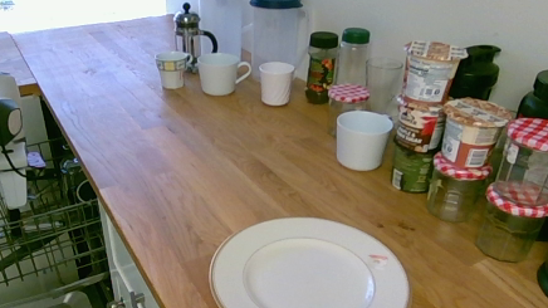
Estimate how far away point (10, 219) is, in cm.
104.9
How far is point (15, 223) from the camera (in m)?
1.060
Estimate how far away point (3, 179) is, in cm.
93.7
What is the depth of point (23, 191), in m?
0.959
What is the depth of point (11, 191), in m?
0.948
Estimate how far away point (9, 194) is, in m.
0.947
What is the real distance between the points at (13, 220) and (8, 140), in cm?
23.4
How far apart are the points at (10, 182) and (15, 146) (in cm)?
8.2
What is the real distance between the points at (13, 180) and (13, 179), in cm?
0.2
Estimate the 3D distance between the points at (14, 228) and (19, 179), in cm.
16.6
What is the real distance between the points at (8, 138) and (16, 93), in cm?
12.1
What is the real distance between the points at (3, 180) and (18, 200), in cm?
4.9
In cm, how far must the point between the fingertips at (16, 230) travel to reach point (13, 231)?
1.3
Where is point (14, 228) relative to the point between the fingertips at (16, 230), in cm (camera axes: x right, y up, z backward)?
0.1, 0.7, 1.6
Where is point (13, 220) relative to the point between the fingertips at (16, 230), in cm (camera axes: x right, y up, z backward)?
0.4, 2.4, 2.7
